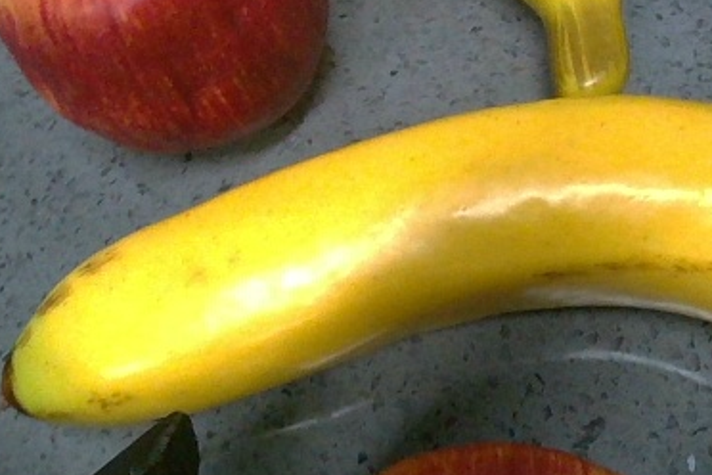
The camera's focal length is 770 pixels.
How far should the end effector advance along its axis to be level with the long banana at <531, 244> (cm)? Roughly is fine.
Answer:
4 centimeters.
